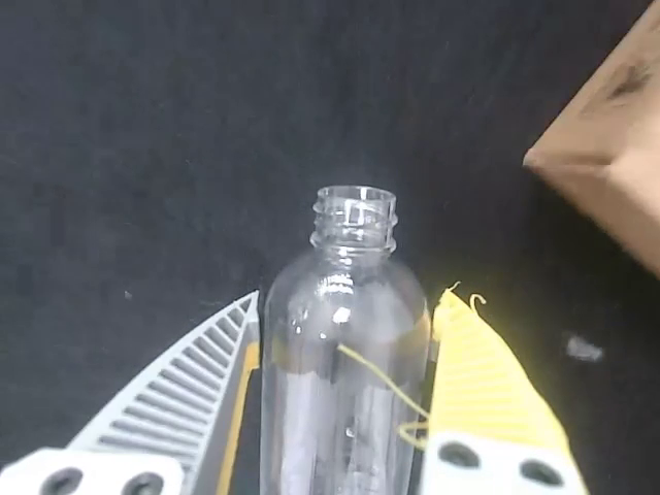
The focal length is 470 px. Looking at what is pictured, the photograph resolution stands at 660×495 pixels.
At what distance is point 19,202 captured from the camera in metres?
0.18

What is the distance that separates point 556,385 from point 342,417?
109 mm

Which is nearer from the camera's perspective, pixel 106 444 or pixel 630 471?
pixel 106 444

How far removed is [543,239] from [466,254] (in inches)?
1.08

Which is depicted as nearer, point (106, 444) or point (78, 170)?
point (106, 444)

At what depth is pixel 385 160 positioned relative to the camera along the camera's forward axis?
0.17 metres

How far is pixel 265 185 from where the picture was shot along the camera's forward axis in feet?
0.56

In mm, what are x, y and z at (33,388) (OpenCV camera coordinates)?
(-116, 60, 192)

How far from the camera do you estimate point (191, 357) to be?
101 mm

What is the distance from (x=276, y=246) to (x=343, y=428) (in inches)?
3.10

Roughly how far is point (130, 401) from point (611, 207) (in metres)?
0.13

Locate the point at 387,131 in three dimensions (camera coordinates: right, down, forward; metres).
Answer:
(0.025, -0.038, 0.164)

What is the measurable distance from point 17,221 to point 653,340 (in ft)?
0.80

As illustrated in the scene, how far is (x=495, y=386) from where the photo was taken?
96 mm

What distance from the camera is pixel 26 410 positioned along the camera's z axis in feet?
0.64

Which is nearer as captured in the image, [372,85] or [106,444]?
[106,444]

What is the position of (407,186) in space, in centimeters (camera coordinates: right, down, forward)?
(3.3, -2.0, 16.8)

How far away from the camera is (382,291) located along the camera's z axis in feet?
0.38

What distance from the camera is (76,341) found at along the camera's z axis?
0.615ft

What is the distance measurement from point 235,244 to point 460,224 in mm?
83

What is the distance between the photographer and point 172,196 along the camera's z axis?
0.17 metres
